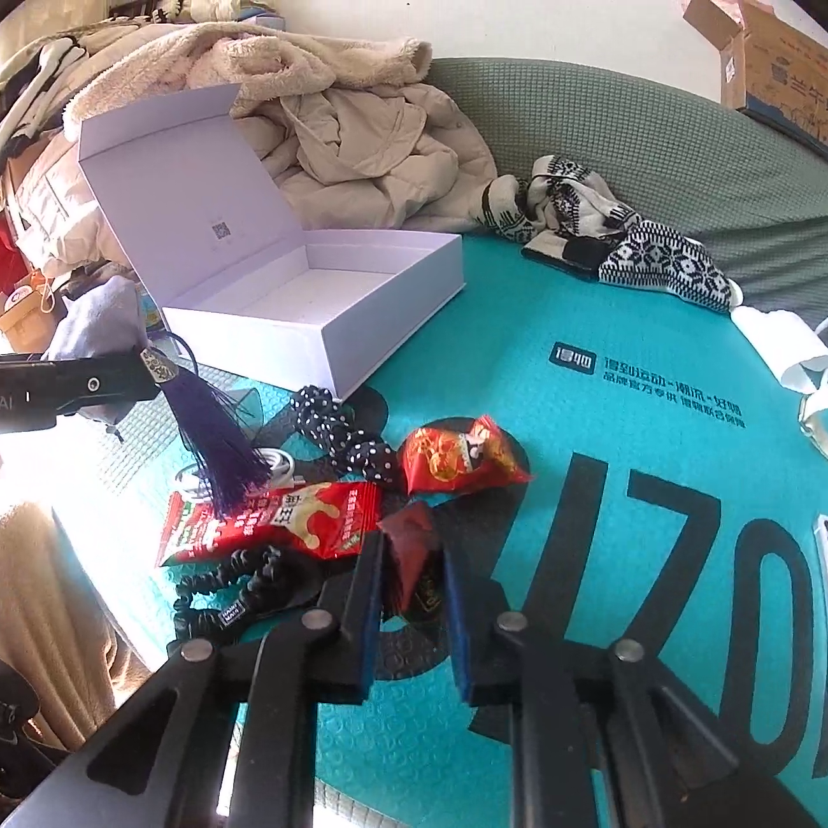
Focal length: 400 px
**Question:** Looking from the camera, where would a wedge on the red pouch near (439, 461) stop it from drifting sideways into the box lid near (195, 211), left or right?
[A] left [B] right
**Answer:** A

**Question:** If I exchange the positions of the box lid and the red pouch, which way does the red pouch travel in this photo, left or right?
[A] right [B] left
**Answer:** B

**Question:** If a fog effect that thickens with distance were added to this image, which of the box lid or the red pouch would look more washed out?
[A] the red pouch [B] the box lid
**Answer:** B

**Question:** If the screen darkens row by row starting at the top, which of the red pouch or the box lid goes dark first?
[A] the box lid [B] the red pouch
**Answer:** A

**Question:** If a horizontal line swept up the image from its bottom edge, which would it touch first, the box lid or the red pouch?
[A] the red pouch [B] the box lid
**Answer:** A

